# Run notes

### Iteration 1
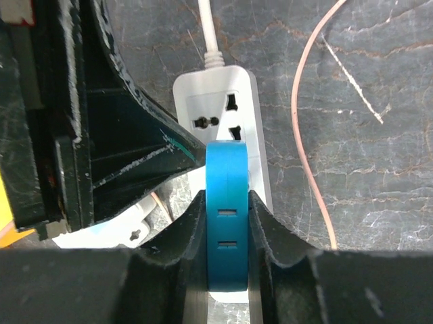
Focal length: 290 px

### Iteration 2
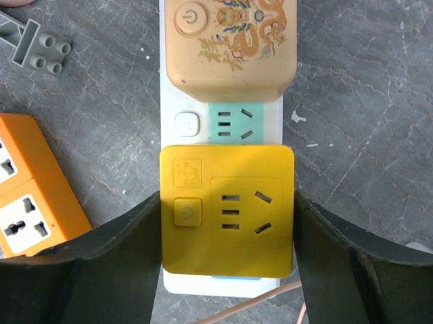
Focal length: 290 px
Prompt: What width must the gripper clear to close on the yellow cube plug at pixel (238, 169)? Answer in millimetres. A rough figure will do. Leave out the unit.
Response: 57

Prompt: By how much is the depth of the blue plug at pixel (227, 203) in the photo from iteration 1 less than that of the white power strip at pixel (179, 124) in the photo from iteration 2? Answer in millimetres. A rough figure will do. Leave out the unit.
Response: 72

